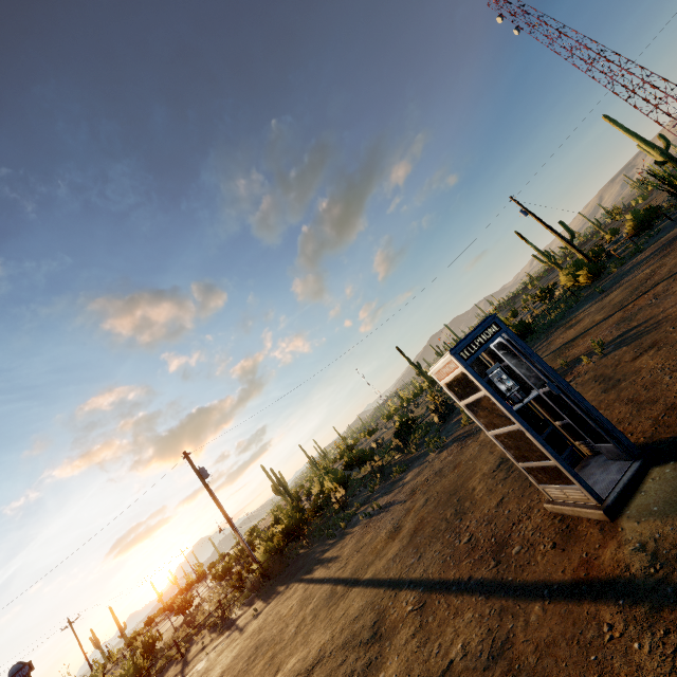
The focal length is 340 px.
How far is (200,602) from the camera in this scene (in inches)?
1347

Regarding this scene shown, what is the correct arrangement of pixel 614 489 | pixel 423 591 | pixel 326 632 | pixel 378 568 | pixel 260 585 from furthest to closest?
1. pixel 260 585
2. pixel 378 568
3. pixel 326 632
4. pixel 423 591
5. pixel 614 489

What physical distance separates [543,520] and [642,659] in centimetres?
248

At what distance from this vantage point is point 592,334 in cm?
1198

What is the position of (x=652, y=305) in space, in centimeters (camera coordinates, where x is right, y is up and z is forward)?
(908, 97, 980)

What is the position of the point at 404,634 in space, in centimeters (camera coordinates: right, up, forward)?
(101, -452, 518)

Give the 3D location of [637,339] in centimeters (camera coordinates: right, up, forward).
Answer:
(743, -1, 841)

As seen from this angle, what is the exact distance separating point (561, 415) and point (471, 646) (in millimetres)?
3311

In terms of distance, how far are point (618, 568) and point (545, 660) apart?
45.2 inches

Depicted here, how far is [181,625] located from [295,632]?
2768 cm

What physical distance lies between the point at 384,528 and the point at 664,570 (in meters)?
8.50

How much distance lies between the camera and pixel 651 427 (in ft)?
16.3

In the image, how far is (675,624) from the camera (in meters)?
2.66

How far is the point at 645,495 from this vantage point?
3971mm

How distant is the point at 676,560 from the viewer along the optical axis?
308 centimetres

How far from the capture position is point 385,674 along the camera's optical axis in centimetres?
472

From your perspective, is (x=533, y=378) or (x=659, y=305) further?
(x=659, y=305)

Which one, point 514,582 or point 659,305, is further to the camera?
point 659,305

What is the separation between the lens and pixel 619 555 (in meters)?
3.51

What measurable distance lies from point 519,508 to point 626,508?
1.99 meters

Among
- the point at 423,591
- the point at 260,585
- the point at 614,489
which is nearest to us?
the point at 614,489

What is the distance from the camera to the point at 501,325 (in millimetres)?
4992

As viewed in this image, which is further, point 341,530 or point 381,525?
point 341,530
